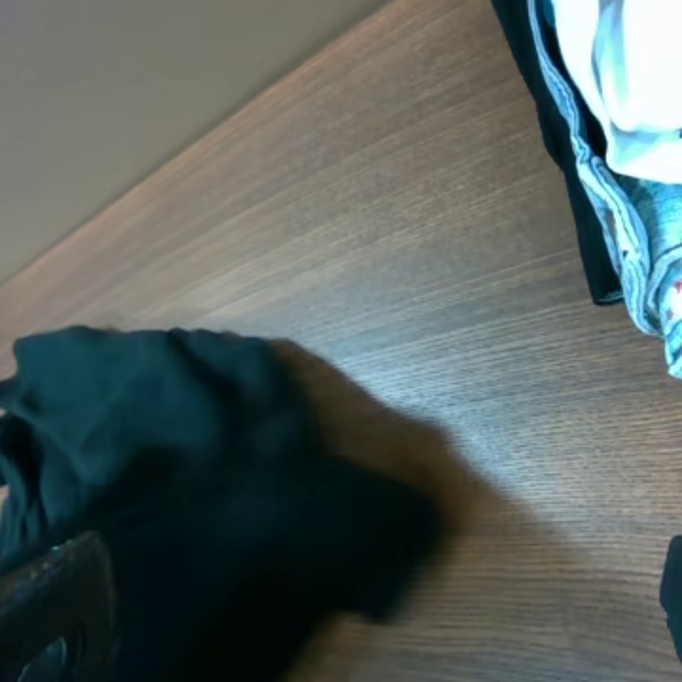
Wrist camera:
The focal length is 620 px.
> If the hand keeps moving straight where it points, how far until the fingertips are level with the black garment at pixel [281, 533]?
About 170 mm, forward only.
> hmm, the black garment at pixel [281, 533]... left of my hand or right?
Pretty sure it's left.
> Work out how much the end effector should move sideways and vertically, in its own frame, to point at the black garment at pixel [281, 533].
You'd move 63 mm to the left and 147 mm down.
